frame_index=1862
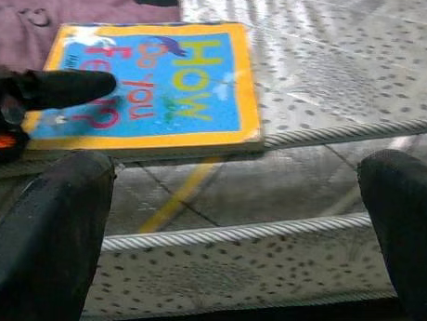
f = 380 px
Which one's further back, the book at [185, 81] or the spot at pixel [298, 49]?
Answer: The spot at pixel [298, 49]
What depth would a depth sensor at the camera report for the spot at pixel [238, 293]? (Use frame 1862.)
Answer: Approximately 14.8 inches
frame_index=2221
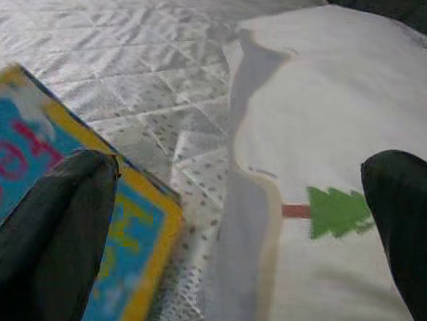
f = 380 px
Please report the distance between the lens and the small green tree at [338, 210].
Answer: Approximately 9.0 inches
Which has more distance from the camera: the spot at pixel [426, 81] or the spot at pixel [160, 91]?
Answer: The spot at pixel [160, 91]
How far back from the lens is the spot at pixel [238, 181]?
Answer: Approximately 12.0 inches
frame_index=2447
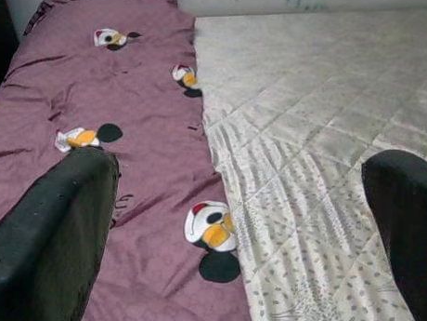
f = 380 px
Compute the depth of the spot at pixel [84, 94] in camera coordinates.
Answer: Approximately 33.1 inches
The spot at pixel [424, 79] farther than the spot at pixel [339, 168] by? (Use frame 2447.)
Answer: Approximately 10.2 inches
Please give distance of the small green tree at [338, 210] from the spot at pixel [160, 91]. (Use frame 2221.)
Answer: Approximately 15.4 inches
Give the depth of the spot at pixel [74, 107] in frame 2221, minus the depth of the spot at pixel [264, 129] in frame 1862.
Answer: 6.9 inches
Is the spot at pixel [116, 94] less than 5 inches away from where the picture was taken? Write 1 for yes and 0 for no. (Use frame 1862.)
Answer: 0
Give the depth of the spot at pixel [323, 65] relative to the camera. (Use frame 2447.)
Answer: Approximately 39.6 inches
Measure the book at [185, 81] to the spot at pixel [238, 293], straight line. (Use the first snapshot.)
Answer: Approximately 8.2 inches
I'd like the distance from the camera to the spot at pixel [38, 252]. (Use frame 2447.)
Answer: Approximately 2.4 inches
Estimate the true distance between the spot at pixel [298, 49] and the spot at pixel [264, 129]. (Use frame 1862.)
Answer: Approximately 5.5 inches
